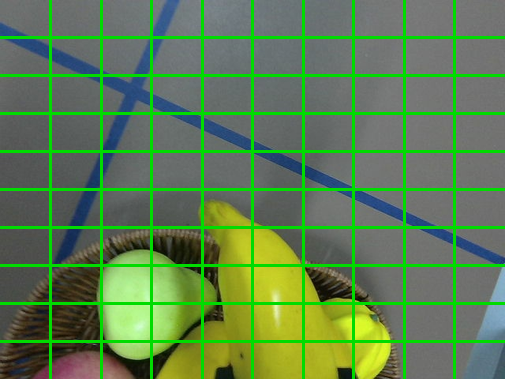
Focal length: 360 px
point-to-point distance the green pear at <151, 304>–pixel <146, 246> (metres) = 0.05
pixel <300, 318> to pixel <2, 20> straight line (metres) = 0.31
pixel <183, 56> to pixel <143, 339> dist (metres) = 0.22
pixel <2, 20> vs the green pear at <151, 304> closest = green pear at <151, 304>
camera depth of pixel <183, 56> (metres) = 0.31
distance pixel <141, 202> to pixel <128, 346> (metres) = 0.11
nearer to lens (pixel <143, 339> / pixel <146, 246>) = pixel <143, 339>
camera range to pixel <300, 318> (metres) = 0.13
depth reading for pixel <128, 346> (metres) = 0.23
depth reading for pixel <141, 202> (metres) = 0.30
